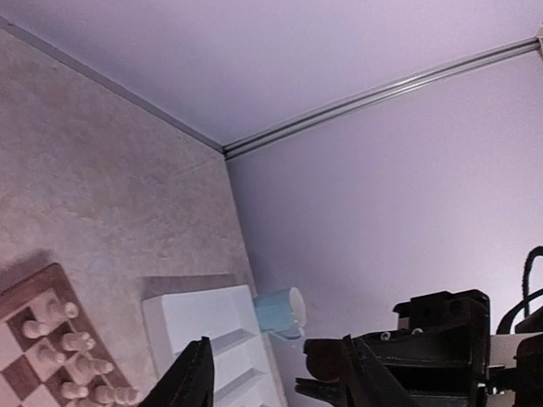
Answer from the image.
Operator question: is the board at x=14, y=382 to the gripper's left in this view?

Yes.

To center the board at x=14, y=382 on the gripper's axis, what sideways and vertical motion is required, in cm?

20.4 cm to the left; 12.3 cm down.

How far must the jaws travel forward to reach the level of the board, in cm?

2.6 cm.

